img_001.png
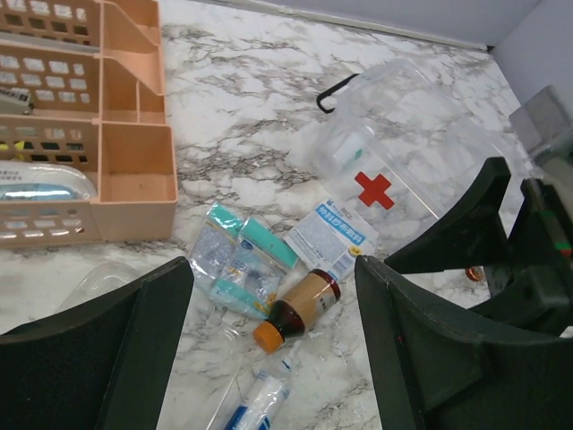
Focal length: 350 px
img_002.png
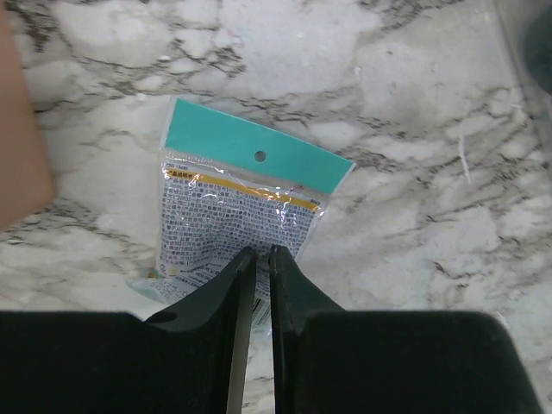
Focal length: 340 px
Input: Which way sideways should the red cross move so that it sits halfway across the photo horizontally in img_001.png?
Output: Left
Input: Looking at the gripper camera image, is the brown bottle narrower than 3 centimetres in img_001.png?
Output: No
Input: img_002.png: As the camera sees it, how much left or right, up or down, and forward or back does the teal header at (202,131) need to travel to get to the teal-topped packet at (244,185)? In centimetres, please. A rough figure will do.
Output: Right 1 centimetre, down 2 centimetres, forward 1 centimetre
